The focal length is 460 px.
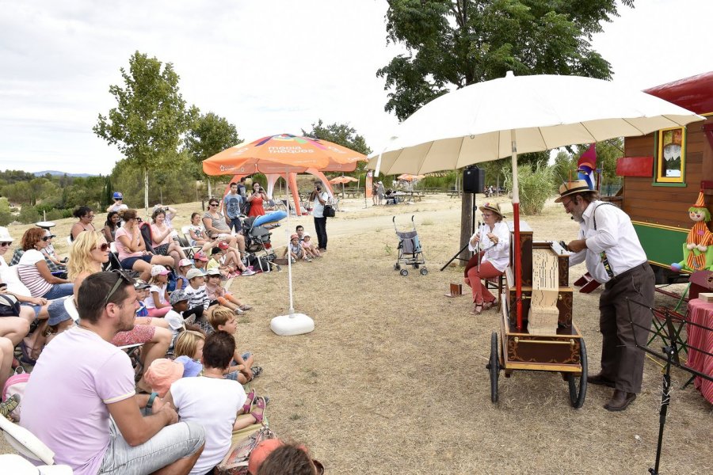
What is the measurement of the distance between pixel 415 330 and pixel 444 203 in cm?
2574

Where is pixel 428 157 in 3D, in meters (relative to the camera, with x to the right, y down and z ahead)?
(0.82, -0.92, 5.30)

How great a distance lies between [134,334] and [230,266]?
5.67 meters

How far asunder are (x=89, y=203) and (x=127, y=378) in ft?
131

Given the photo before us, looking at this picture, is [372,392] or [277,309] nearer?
[372,392]

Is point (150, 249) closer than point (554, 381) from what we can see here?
No

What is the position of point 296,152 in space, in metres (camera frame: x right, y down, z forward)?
(-0.73, -1.04, 5.68)

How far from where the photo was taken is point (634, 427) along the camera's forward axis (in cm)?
366

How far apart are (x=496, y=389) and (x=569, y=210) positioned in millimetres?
1727

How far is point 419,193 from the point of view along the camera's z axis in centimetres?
3922

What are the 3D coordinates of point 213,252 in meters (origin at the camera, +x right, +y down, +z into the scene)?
(-3.28, 0.34, 10.66)

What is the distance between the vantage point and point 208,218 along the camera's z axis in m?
10.4

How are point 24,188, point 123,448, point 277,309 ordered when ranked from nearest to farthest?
1. point 123,448
2. point 277,309
3. point 24,188

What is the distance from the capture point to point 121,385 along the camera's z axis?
88.2 inches

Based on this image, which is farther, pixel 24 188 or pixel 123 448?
pixel 24 188

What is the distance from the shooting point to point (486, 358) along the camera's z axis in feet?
16.8

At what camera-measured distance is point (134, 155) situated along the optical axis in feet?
66.9

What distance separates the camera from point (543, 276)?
12.1 ft

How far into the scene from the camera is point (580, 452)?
11.1 feet

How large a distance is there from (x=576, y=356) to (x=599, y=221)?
3.72 ft

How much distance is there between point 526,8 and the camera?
7.82m

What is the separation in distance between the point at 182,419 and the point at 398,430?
5.74 feet

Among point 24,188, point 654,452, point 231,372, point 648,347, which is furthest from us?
point 24,188
